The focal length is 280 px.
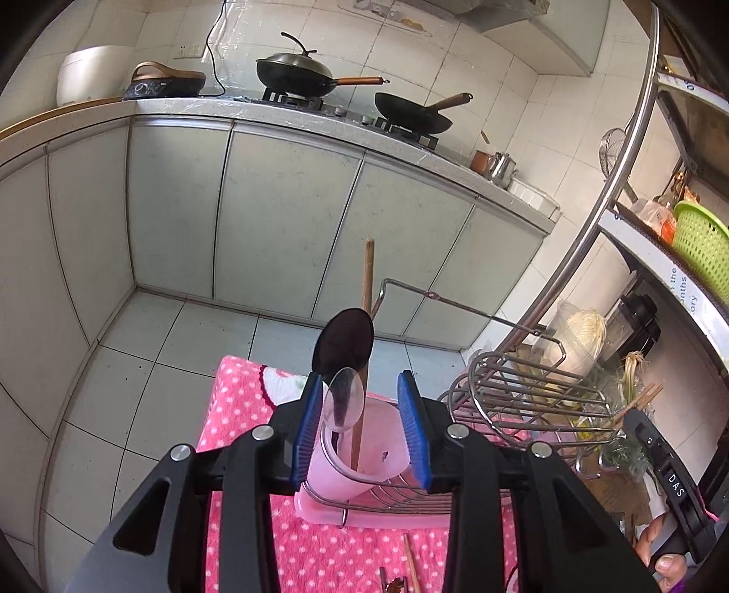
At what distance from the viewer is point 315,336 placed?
113.0 cm

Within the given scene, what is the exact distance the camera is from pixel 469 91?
1.002 meters

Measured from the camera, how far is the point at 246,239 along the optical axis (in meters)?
0.847

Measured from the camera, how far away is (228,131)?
0.613 metres

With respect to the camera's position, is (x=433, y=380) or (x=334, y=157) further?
(x=433, y=380)

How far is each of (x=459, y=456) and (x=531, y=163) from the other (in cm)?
143.0

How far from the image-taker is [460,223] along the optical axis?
2.901 ft

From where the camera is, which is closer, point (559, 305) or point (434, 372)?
point (559, 305)

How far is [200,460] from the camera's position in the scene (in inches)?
2.60

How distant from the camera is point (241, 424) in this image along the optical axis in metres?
0.287

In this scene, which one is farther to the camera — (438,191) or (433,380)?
(433,380)

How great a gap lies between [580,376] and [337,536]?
18.86 inches

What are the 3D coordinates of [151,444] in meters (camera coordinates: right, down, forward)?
(-0.594, 0.380, 0.557)

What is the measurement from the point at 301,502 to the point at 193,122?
2.990ft

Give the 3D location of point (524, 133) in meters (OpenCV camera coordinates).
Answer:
(0.836, -0.903, 1.059)

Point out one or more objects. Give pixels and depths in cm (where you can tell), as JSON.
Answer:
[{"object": "wooden stick", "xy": [367, 283]}, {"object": "clear plastic spoon", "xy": [344, 399]}, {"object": "dark spoon", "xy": [344, 340], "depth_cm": 14.3}, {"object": "pink plastic cup", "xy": [364, 462], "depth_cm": 16.2}, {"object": "pink dotted cloth", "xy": [255, 411], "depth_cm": 30.8}, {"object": "wire dish rack", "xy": [524, 388]}]

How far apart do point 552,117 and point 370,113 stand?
35.08 inches

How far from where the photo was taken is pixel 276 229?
84.0cm
